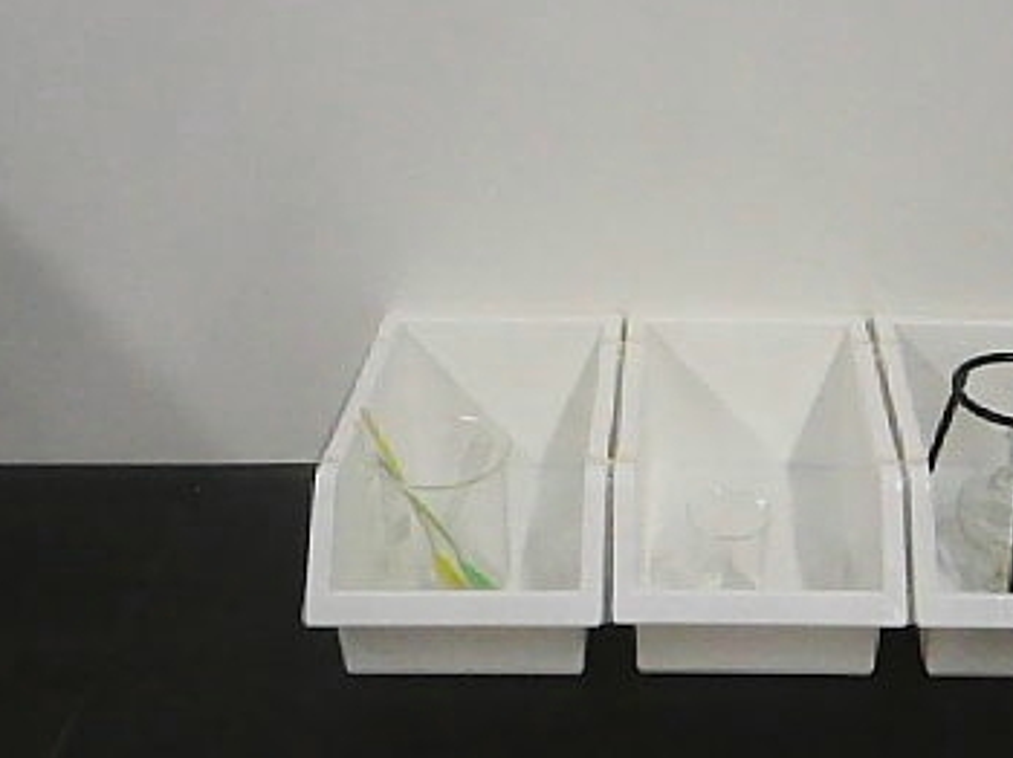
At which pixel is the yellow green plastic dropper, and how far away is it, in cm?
(452, 559), 84.0 cm
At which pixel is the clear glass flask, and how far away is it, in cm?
(982, 475), 94.7 cm
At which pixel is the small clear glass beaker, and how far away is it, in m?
(725, 525), 0.885 m
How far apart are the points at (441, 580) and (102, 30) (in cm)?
38.6
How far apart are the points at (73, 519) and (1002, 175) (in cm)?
63.3
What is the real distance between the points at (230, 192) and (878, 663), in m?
0.48
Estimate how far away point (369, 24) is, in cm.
84.0
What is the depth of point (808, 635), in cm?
75.5
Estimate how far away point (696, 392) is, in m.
0.93
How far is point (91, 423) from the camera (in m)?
0.96
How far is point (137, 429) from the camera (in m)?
0.96
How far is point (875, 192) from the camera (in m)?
0.88
